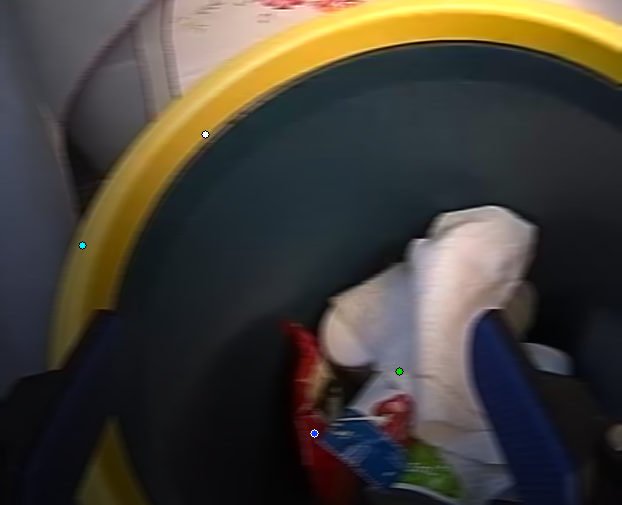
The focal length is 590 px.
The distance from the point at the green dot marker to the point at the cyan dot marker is 14.4 cm.
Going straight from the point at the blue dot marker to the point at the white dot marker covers 14.0 cm.
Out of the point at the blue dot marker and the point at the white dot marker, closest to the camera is the point at the white dot marker.
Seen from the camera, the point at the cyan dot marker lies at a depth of 19.0 cm.
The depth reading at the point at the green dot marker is 25.6 cm.
